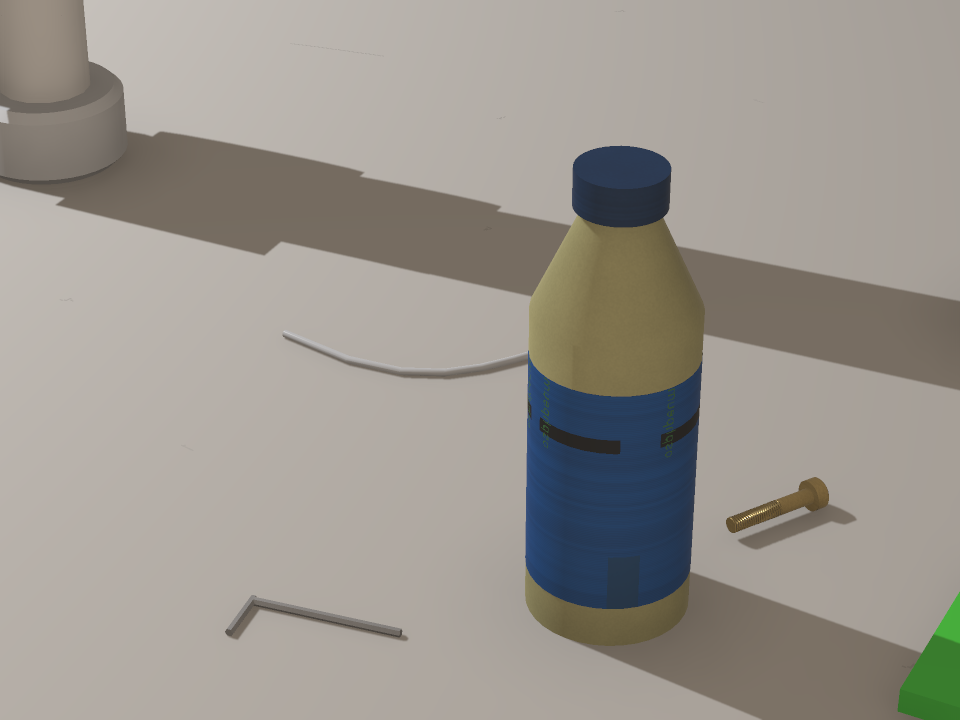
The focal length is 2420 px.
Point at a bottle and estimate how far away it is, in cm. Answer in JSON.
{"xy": [613, 411], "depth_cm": 74.8}
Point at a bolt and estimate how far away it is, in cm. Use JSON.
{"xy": [805, 496], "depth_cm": 85.6}
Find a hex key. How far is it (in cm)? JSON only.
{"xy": [309, 614], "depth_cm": 80.5}
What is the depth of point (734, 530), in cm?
84.3
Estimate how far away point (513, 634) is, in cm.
79.9
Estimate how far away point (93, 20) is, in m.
1.248
